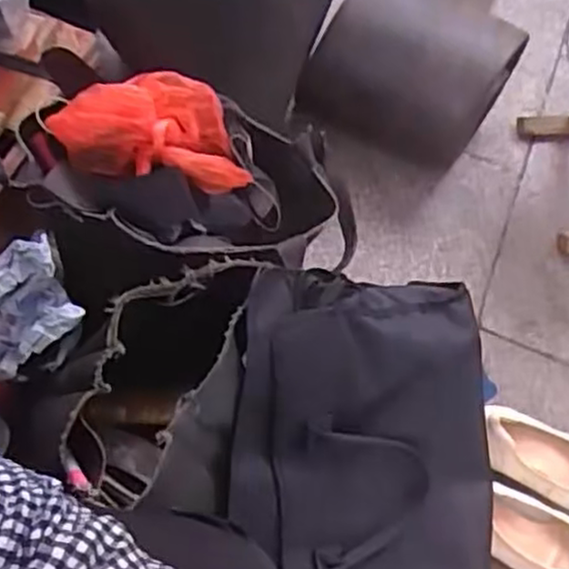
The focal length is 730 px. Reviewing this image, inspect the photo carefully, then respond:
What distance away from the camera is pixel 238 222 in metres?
0.865

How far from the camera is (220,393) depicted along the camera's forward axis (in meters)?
0.659

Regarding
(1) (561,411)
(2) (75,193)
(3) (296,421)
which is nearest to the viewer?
(3) (296,421)

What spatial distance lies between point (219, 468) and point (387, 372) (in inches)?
7.41

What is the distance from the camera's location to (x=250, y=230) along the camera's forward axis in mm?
863

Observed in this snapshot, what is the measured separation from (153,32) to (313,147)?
40.5 centimetres

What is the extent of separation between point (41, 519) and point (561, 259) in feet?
2.873

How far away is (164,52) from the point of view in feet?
3.613

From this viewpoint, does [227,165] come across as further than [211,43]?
No

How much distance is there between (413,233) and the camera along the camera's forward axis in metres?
1.036

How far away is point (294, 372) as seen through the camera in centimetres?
67.7

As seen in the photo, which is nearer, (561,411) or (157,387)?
(157,387)

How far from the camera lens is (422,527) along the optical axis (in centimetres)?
69.5

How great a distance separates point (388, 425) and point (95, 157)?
1.312ft

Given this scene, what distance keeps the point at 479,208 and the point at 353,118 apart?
8.71 inches

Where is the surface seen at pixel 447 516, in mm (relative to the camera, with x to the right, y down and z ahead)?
(160, 228, 711)

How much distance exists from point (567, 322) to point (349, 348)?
42.8 cm

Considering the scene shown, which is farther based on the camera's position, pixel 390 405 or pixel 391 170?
pixel 391 170

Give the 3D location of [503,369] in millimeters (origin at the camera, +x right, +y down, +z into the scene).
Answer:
(275, 107, 926)

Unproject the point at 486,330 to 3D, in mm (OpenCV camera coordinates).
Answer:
(263, 60, 964)

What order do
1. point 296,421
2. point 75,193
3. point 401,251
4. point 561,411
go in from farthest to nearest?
point 401,251
point 561,411
point 75,193
point 296,421

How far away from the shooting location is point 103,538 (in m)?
0.316

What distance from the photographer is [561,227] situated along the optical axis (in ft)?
3.453
